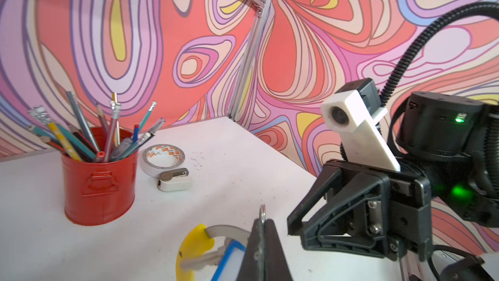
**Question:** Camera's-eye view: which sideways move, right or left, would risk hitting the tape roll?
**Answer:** Left.

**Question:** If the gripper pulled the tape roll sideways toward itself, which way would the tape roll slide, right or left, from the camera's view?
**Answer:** Right.

